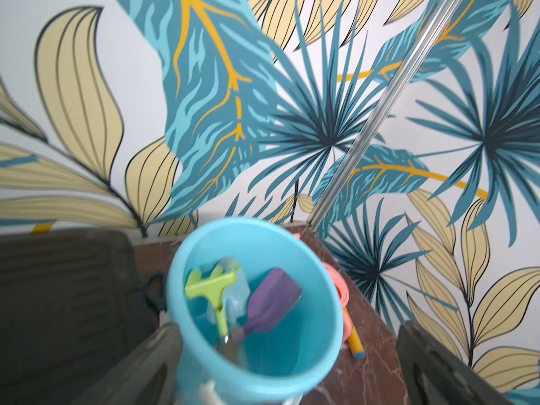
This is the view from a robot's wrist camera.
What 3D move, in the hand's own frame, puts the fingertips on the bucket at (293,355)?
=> 0.006 metres right, 0.242 metres down, 0.134 metres forward
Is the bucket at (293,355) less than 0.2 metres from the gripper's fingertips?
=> No
